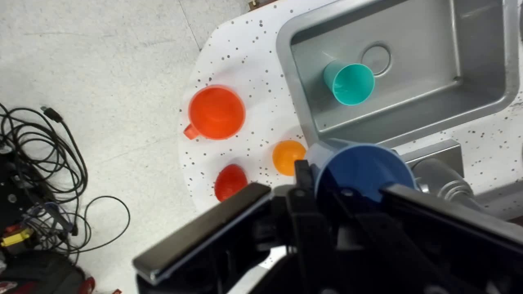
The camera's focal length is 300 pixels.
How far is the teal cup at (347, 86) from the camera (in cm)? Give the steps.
Actual size ≈ 5.1 cm
Opposite edges: (345, 104), (351, 63)
Size in the image = √((351 − 345)² + (104 − 63)²) = 41 px
Distance from the camera = focal length × actual size / size in the image = 300 × 5.1 / 41 = 37.3 cm
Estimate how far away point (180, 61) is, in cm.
84.5
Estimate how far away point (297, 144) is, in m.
0.348
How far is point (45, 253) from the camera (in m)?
1.111
